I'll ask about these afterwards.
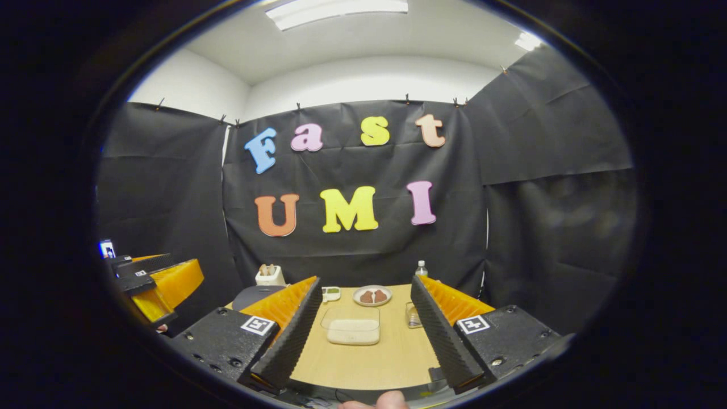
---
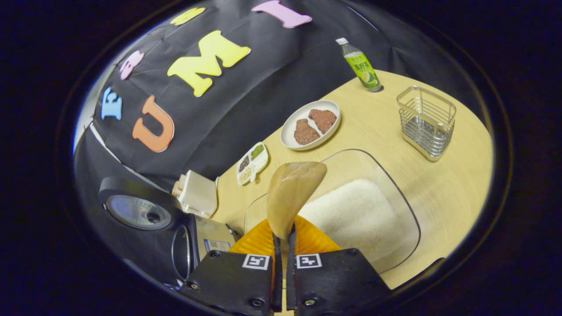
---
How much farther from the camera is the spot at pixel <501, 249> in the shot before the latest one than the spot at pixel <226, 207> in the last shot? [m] 0.448 m
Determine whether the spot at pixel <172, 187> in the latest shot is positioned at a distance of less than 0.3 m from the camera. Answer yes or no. no
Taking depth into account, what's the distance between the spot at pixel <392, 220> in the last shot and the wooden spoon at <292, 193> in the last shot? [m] about 0.177 m
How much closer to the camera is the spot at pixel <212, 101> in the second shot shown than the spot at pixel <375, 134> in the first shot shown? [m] 0.629 m
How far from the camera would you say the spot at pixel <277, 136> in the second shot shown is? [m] about 0.527 m
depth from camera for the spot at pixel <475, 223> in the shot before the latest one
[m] about 1.101 m
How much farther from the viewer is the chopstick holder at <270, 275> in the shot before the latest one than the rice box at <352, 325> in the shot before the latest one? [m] about 0.254 m
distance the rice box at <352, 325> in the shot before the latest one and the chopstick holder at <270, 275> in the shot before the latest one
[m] about 0.548 m
